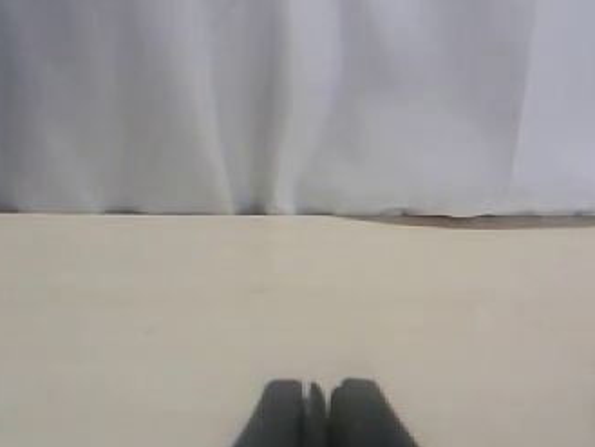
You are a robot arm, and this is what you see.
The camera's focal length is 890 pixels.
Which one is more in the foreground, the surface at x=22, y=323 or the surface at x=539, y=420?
the surface at x=539, y=420
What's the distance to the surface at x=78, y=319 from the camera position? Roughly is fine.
56 centimetres
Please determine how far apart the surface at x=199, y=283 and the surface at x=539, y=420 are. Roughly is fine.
25 centimetres
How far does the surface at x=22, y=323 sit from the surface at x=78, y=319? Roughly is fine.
3 centimetres
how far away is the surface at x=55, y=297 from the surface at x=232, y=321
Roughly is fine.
12 centimetres
